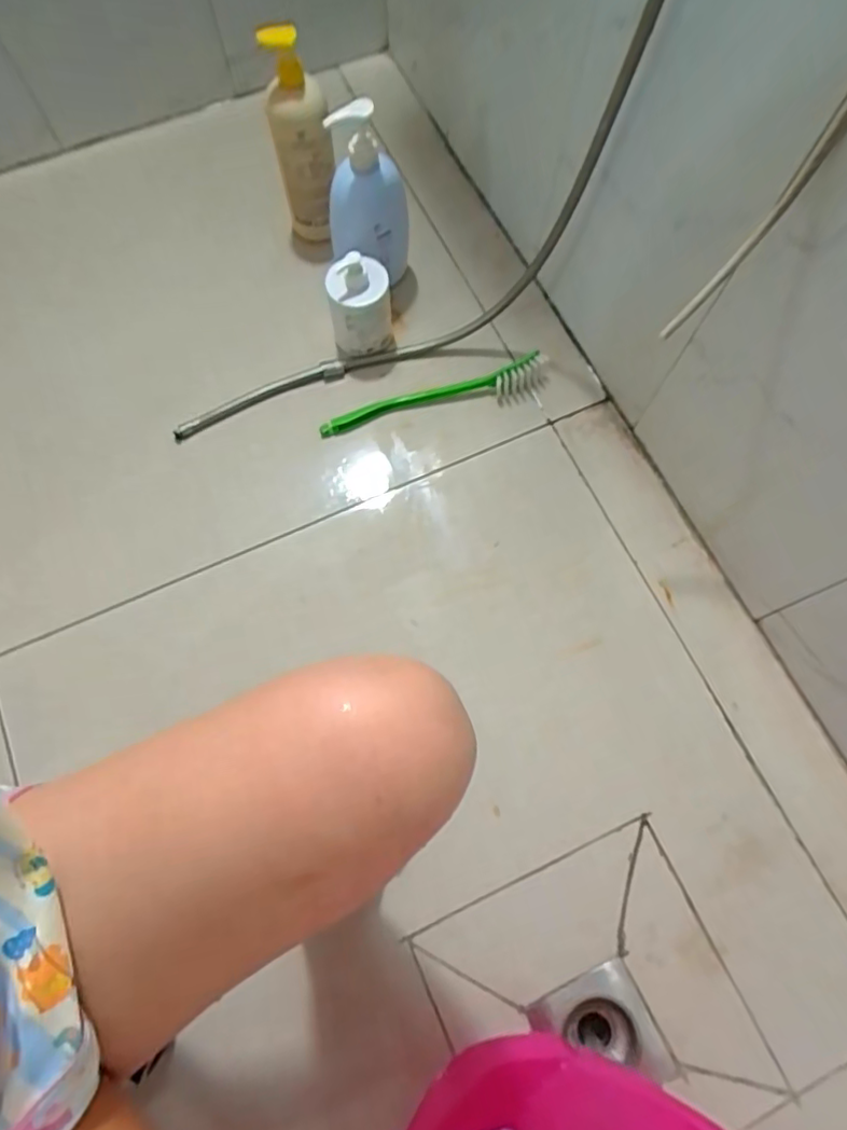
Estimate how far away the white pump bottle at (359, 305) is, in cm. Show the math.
Endpoints: (351, 251), (369, 355)
Real size ≈ 14.8 cm
Size in the image = √((369 − 351)² + (355 − 251)²) = 106 px
Focal length ≈ 630 px
Distance from the camera = focal length × real size ÷ size in the image = 630 × 14.8 ÷ 106 = 88.0 cm
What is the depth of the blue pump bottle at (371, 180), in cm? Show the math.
Endpoints: (360, 98), (393, 286)
Real size ≈ 25.5 cm
Size in the image = √((393 − 360)² + (286 − 98)²) = 191 px
Distance from the camera = focal length × real size ÷ size in the image = 630 × 25.5 ÷ 191 = 84.1 cm
